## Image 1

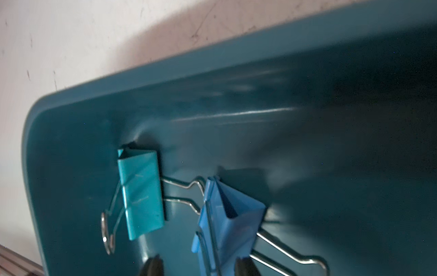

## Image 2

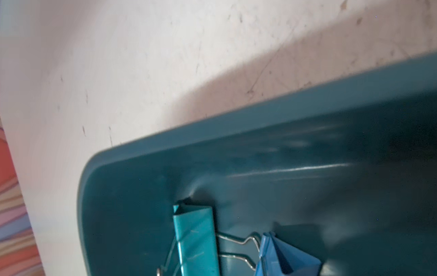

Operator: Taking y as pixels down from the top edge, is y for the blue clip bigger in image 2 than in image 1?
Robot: yes
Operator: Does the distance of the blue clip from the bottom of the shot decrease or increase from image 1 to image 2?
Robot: decrease
